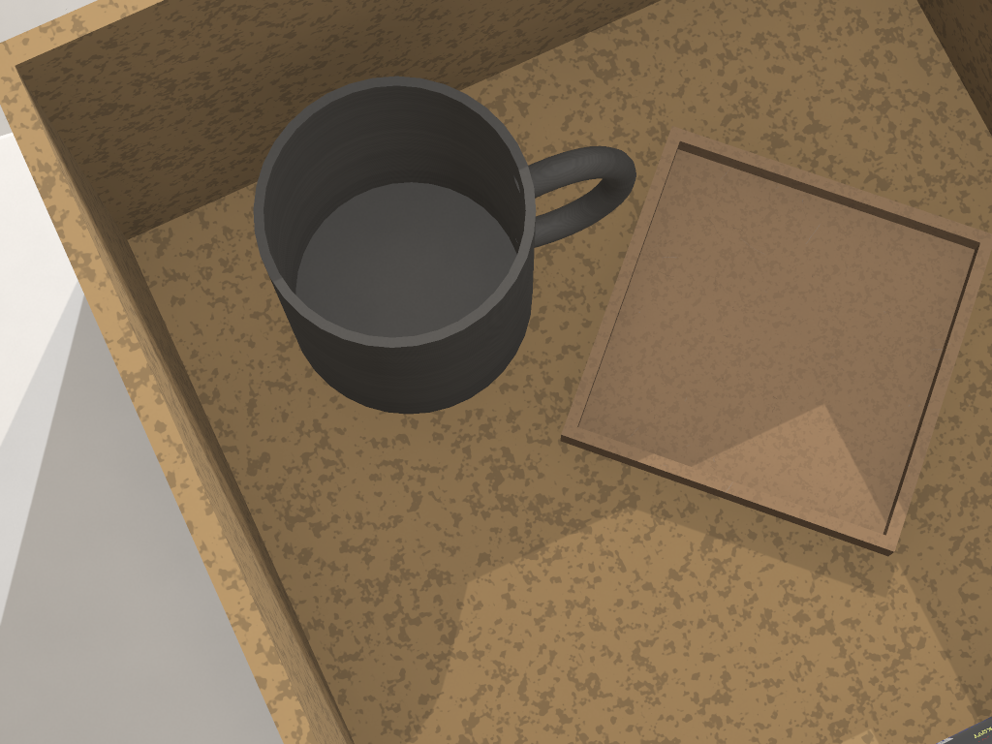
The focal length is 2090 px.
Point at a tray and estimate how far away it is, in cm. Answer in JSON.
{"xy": [780, 340], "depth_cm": 70.5}
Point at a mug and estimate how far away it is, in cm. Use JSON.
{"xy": [414, 237], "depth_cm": 71.2}
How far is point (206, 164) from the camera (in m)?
0.68
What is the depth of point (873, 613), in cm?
68.8
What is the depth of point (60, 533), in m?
0.70
